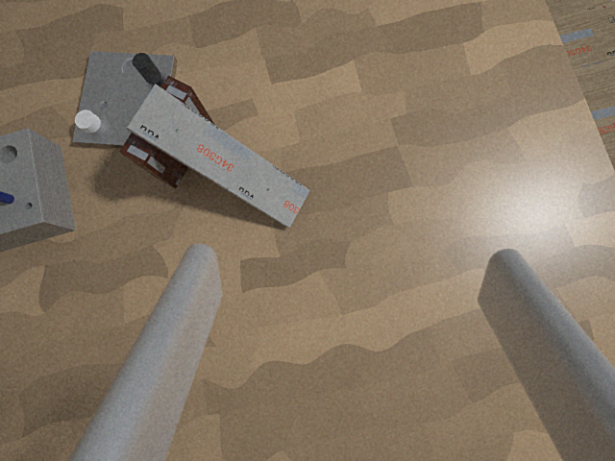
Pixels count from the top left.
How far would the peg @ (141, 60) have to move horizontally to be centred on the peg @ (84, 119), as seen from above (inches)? 4.2
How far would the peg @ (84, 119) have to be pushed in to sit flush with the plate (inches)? 0.6
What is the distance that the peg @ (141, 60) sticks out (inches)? 1.4
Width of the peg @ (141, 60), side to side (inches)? 0.9
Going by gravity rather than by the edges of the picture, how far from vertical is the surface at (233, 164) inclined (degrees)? 59
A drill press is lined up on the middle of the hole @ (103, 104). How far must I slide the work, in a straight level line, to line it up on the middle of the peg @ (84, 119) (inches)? 1.2
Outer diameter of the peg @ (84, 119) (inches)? 1.1
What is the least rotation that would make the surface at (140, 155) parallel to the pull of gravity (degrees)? 89
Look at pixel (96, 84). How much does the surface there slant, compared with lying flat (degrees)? 0
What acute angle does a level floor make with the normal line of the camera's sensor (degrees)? 80
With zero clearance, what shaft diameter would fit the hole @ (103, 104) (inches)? 0.5
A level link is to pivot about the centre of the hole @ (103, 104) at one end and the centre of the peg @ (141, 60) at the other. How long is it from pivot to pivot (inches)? 3.1
